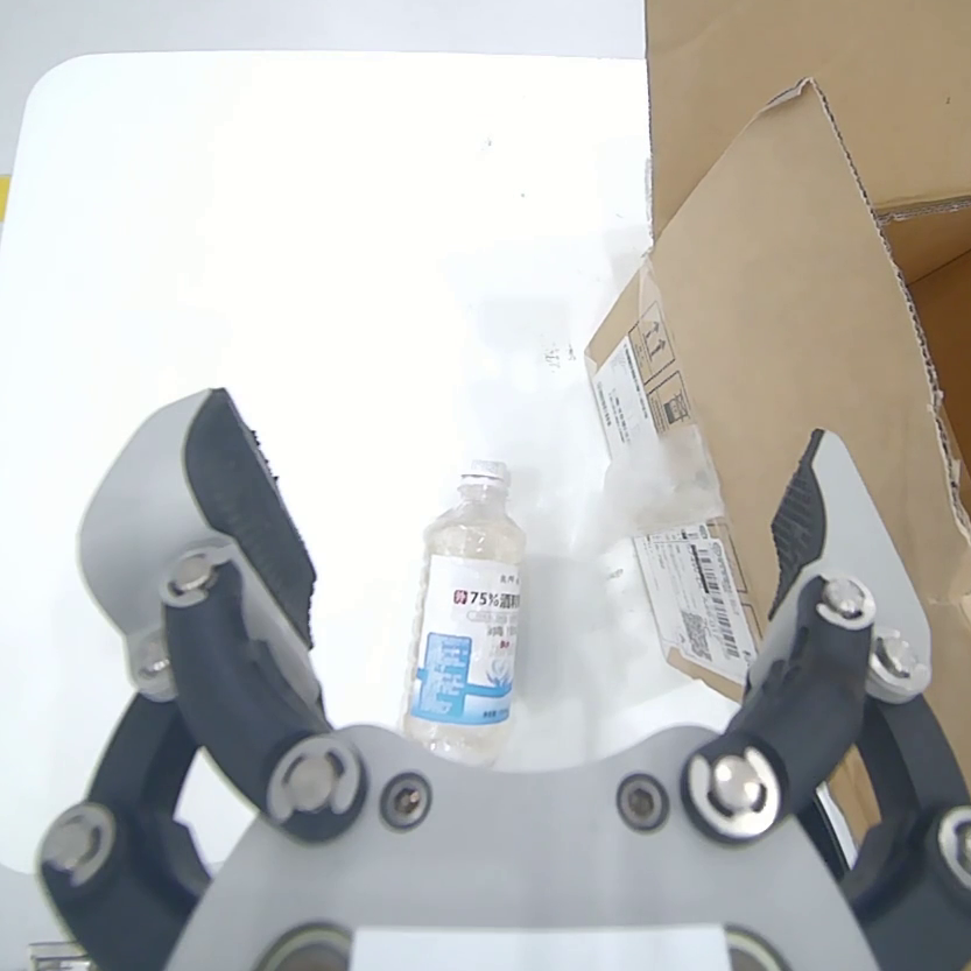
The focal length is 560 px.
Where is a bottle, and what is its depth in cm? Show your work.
Position in the image: (459, 683)
Edge pixels: (418, 605), (517, 616)
Span in pixels = √((517 - 418)² + (616 - 605)²) = 100 px
Actual span ≈ 5.9 cm
Distance from the camera = focal length · actual span / span in pixels = 560 · 5.9 / 100 = 33.0 cm
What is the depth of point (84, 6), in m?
0.45
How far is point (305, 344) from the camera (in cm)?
40.3
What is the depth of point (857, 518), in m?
0.10
